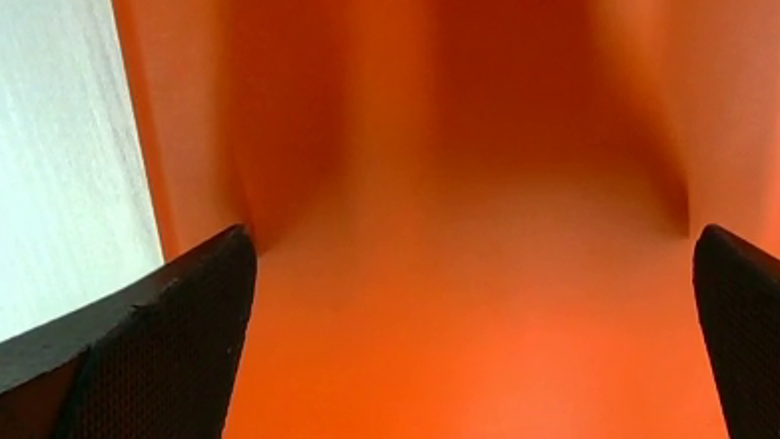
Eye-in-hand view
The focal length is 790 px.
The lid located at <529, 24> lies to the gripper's right.
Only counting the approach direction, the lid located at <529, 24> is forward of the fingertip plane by 2.1 cm.
